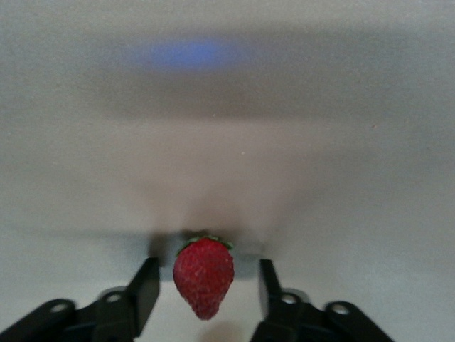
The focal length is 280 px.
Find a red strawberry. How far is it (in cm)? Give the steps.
Position in the image: (204, 263)
Edge pixels: (188, 302), (218, 239)
Apparent size = sqrt((218 - 188)^2 + (302 - 239)^2) = 70 px
Actual size: about 3.2 cm
Distance = focal length * actual size / apparent size = 280 * 3.2 / 70 = 12.8 cm
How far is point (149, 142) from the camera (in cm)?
11.7
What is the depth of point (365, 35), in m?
0.100
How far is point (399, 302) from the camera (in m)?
0.181
